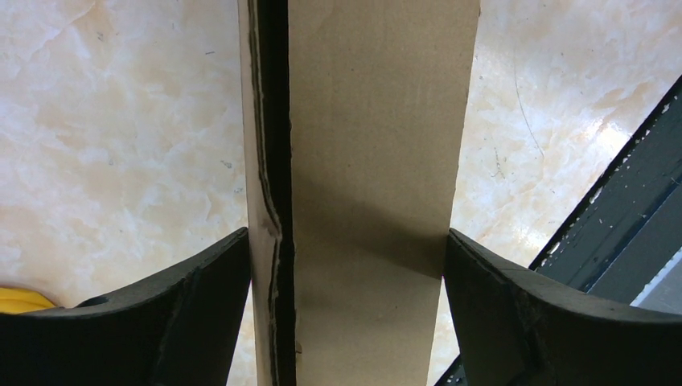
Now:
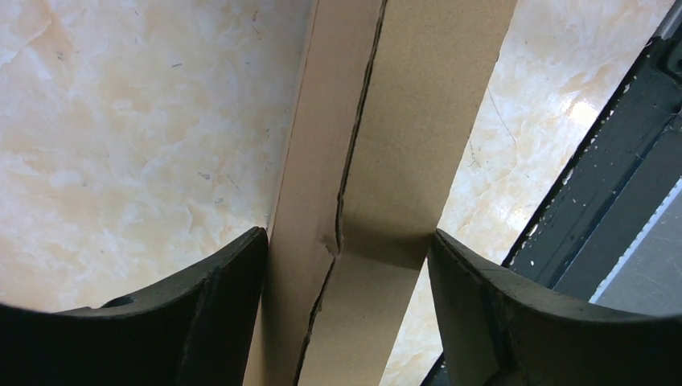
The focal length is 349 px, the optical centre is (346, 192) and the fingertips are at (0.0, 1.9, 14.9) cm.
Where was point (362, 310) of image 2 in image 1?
[383, 315]
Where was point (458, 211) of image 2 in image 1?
[478, 222]
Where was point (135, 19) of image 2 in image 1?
[174, 5]
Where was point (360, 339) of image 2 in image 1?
[383, 348]
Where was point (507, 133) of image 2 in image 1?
[535, 145]
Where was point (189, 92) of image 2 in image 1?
[219, 80]
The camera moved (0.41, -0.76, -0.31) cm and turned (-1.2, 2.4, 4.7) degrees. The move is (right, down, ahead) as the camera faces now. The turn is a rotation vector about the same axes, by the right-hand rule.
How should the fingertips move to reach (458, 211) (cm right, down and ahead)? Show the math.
Same point in image 1: (478, 222)
Lens distortion: small
Corrected for the turn = (478, 222) rotated by (1.2, -2.4, -4.7) degrees = (463, 204)
Disparity in y = 204 − 211 = -7 px, too small to triangulate
Depth by eye ≈ 34.6 cm
Right of the camera = (x − centre x) × depth ÷ focal length = (458 − 346) × 34.6 ÷ 349 = 11.1 cm
Down from the camera = (y − centre y) × depth ÷ focal length = (211 − 192) × 34.6 ÷ 349 = 1.9 cm
Offset = (right, down, depth) − fingertips = (11.1, 1.9, 34.6) − (0.0, 1.9, 14.9) = (11.1, 0.0, 19.7) cm
Would the fingertips close on that exact spot? no
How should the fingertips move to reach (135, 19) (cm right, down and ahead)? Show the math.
Same point in image 1: (174, 5)
Lens distortion: small
Corrected for the turn = (174, 5) rotated by (1.2, -2.4, -4.7) degrees = (138, 7)
Disparity in y = 7 − 19 = -12 px
Pixels from centre = 7 − 192 = -185 px
Depth = (focal length × move down − pixels from centre × move ahead) ÷ disparity = (349 × (-0.76) − (-185) × (-0.31)) ÷ (-12) = (-265.24 − 57.35) ÷ (-12) = -322.59 ÷ (-12) = 26.9 cm
Right of the camera ≈ -16.6 cm
Down from the camera ≈ -13.6 cm
Offset = (right, down, depth) − fingertips = (-16.6, -13.6, 26.9) − (0.0, 1.9, 14.9) = (-16.6, -15.5, 12.0) cm
Would the fingertips close on that exact spot? no
